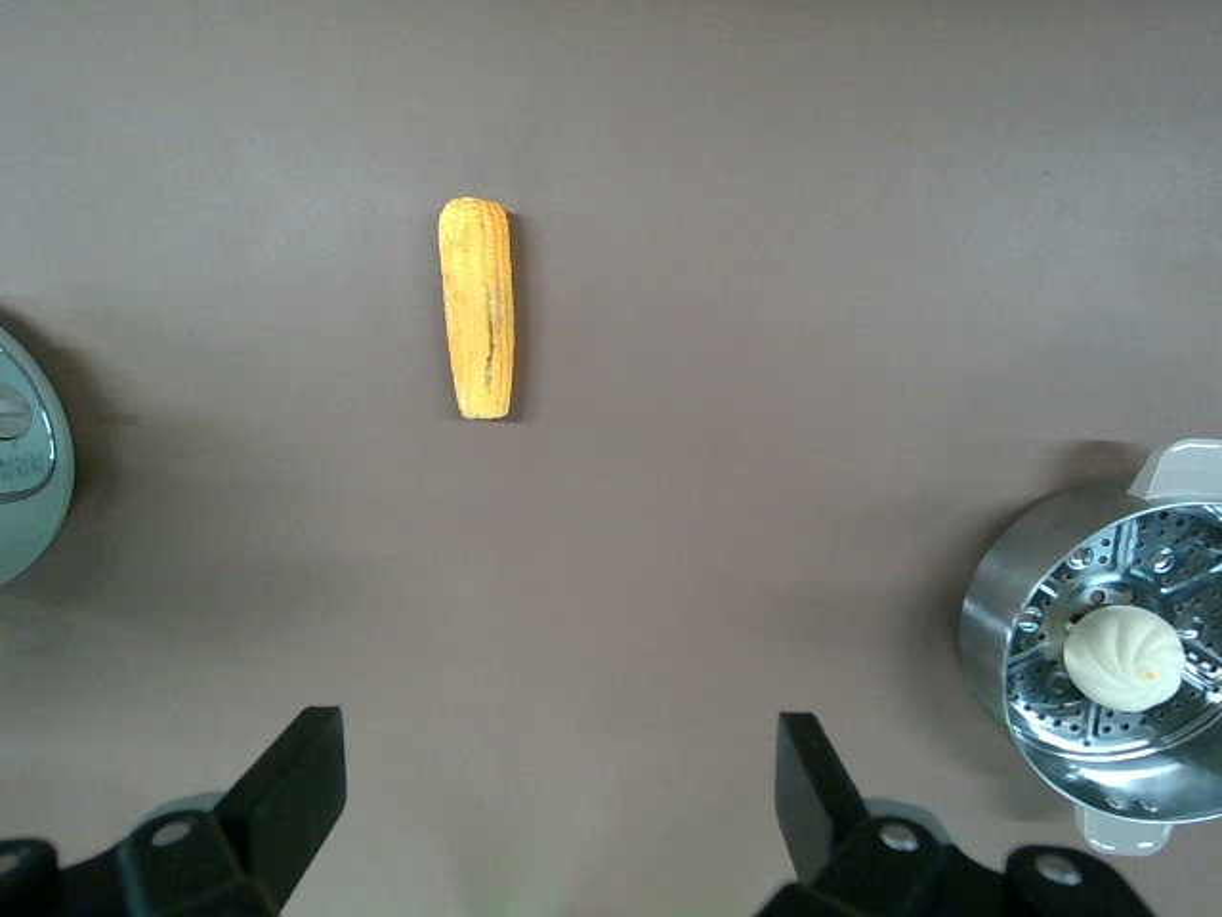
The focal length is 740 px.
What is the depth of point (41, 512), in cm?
54.6
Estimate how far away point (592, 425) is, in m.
0.57
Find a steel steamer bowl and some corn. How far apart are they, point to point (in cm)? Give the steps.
Steel steamer bowl: pixel (1152, 765), depth ≈ 57.8 cm
Corn: pixel (472, 228), depth ≈ 49.8 cm
Offset across the image ≈ 65.4 cm
Depth offset = 57.8 − 49.8 = 8.0 cm
Straight-line distance = √(offset across the image² + depth offset²) = √(65.4² + 8.0²) = 65.9 cm
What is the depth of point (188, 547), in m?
0.61
